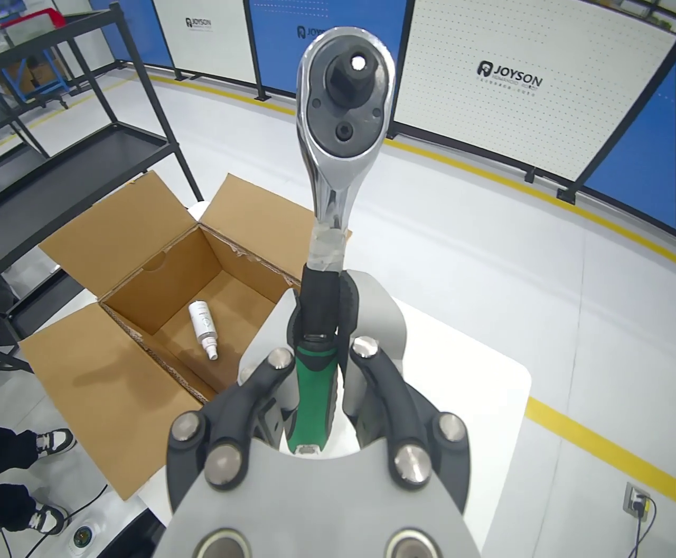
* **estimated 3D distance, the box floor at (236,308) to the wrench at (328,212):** 21.0 inches.
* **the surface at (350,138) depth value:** 3.4 inches.
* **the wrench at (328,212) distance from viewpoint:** 3.7 inches.
